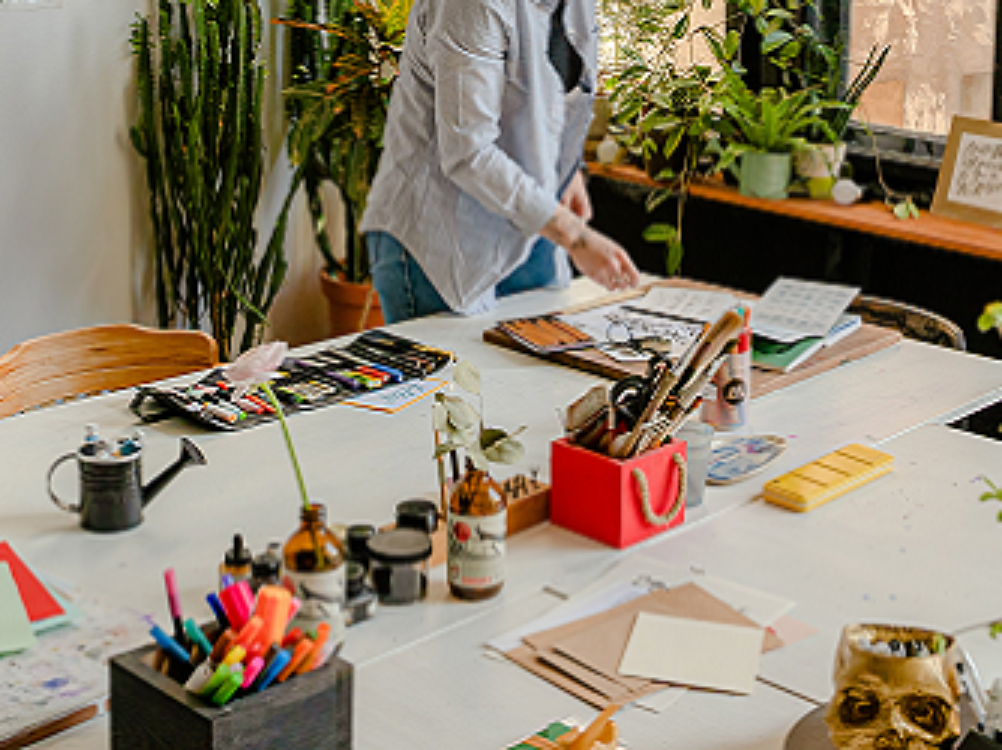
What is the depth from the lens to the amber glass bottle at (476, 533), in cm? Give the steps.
Edge pixels: (476, 468), (476, 600)
True size across the view ≈ 15.2 cm
Size in the image = 600 − 468 = 132 px
Focal length ≈ 1780 px
Depth = focal length × true size / size in the image = 1780 × 15.2 / 132 = 205.0 cm
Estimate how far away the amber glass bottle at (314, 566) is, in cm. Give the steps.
Edge pixels: (314, 502), (314, 626)
True size across the view ≈ 12.9 cm
Size in the image = 626 − 502 = 124 px
Depth = focal length × true size / size in the image = 1780 × 12.9 / 124 = 185.2 cm
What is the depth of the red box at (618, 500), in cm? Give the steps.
Edge pixels: (549, 493), (685, 493)
True size across the view ≈ 17.1 cm
Size in the image = 685 − 549 = 136 px
Depth = focal length × true size / size in the image = 1780 × 17.1 / 136 = 223.8 cm
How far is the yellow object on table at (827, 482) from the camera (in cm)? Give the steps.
Edge pixels: (770, 504), (885, 452)
True size across the view ≈ 17.3 cm
Size in the image = √((885 − 770)² + (504 − 452)²) = 126 px
Depth = focal length × true size / size in the image = 1780 × 17.3 / 126 = 244.4 cm
